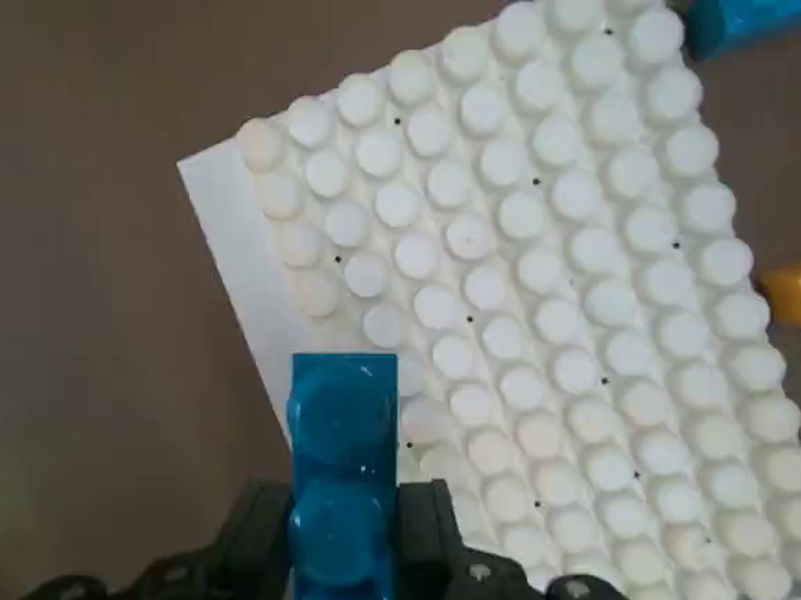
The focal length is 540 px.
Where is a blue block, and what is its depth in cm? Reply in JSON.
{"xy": [342, 401], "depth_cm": 12.6}
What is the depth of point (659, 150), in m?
0.294
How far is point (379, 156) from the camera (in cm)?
30.4
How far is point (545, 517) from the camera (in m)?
0.327
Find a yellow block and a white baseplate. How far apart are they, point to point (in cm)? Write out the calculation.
Yellow block: at (790, 286), depth ~ 29.9 cm
White baseplate: at (502, 210), depth ~ 30.1 cm
Offset across the image ~ 16.8 cm
Depth offset = 30.1 - 29.9 = 0.2 cm
Distance = sqrt(offset across the image**2 + depth offset**2) = sqrt(16.8**2 + 0.2**2) = 16.8 cm
